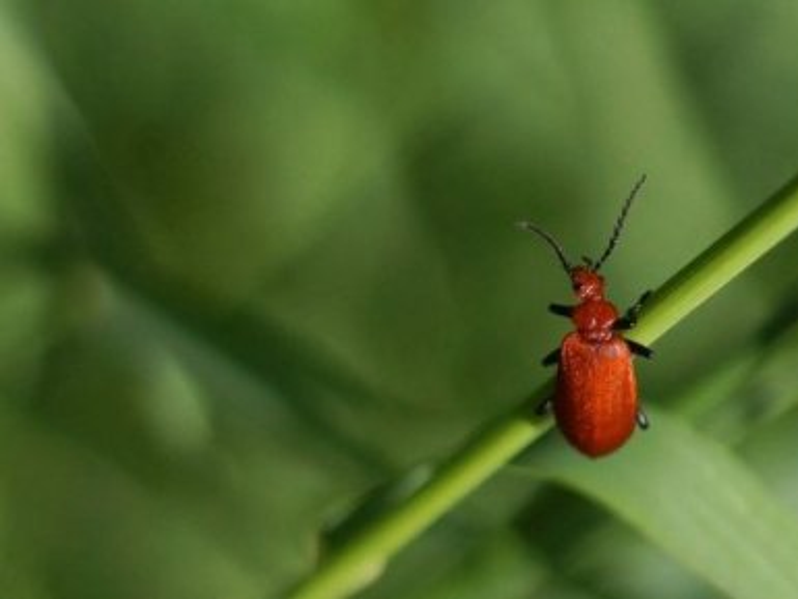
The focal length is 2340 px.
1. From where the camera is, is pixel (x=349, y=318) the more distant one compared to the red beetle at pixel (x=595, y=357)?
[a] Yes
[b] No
a
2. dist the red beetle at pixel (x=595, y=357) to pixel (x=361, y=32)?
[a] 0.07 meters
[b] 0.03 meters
b
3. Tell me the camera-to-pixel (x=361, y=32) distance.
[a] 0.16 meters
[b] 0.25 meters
a
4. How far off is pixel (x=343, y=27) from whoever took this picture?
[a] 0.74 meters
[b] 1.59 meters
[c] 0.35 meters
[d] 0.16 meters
d
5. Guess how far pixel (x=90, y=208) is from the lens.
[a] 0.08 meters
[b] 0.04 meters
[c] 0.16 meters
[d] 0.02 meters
c
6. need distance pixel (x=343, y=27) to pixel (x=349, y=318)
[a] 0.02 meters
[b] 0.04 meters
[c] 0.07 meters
a
